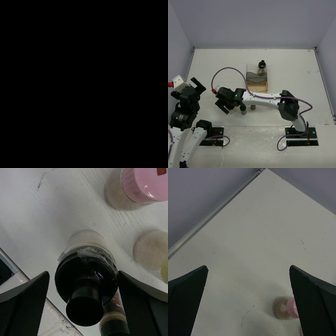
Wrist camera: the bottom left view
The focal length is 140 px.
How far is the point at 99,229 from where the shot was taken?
0.702ft

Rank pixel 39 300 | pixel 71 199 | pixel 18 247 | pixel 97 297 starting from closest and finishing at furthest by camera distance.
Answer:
1. pixel 97 297
2. pixel 39 300
3. pixel 71 199
4. pixel 18 247

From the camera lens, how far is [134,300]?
0.097 m

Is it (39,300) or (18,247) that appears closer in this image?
(39,300)

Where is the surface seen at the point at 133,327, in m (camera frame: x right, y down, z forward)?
(0.037, 0.056, 0.099)

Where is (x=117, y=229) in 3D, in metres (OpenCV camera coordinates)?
(0.052, -0.035, 0.213)

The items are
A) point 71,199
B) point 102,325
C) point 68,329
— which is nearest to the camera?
point 102,325

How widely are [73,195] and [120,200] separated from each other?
0.069 m

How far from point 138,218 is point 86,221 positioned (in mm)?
78

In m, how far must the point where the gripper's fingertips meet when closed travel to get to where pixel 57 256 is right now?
0.091

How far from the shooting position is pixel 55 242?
0.728ft

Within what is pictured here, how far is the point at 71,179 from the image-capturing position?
0.195m

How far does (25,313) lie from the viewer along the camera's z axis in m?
0.089

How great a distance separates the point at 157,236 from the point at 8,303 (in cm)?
19.3

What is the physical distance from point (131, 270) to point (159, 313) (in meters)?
0.174

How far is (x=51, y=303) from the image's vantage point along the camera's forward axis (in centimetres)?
25.4

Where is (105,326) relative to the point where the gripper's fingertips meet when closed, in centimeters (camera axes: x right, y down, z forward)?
(2.7, 6.9, 1.4)

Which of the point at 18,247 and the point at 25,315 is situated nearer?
the point at 25,315

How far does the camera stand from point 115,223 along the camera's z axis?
210mm

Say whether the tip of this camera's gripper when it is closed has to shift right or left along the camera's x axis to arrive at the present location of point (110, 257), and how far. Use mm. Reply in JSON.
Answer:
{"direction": "right", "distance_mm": 26}

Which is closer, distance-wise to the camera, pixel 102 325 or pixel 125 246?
pixel 102 325

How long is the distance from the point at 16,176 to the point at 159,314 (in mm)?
231

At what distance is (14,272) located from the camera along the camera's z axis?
0.233m

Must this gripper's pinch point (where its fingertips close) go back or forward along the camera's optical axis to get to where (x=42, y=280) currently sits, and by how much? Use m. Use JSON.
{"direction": "back", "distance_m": 0.023}

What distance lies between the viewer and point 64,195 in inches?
7.92

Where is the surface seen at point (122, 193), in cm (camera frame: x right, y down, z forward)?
(4.5, -6.8, 16.0)

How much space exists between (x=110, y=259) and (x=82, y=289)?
0.153 feet
